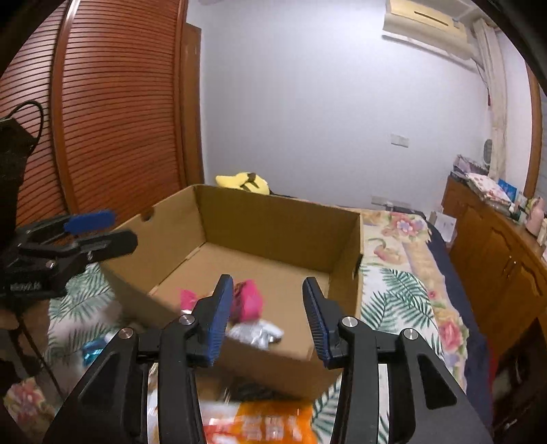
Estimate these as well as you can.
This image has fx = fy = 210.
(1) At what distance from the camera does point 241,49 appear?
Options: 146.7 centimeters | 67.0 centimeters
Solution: 146.7 centimeters
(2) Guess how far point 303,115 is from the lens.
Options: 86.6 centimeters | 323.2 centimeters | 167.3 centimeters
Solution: 167.3 centimeters
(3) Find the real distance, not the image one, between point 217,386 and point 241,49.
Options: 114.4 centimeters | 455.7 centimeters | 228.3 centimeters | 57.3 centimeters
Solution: 228.3 centimeters
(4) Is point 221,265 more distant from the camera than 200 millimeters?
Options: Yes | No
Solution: Yes
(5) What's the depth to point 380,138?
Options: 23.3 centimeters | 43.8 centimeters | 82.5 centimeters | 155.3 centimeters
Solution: 155.3 centimeters
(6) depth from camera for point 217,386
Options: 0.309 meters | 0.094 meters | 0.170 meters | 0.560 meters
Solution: 0.170 meters
